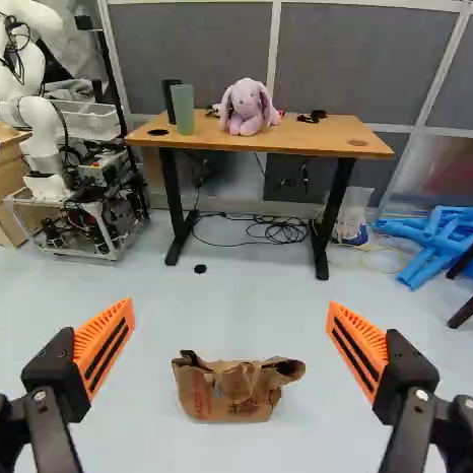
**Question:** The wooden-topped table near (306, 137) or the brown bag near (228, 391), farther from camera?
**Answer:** the wooden-topped table

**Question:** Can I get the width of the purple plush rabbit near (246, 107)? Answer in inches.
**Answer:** 9.5 inches

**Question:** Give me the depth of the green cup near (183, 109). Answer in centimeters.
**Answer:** 95.9 centimeters

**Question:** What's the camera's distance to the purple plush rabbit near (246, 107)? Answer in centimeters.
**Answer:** 97.1 centimeters

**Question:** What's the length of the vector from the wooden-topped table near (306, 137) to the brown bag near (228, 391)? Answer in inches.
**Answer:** 39.6 inches

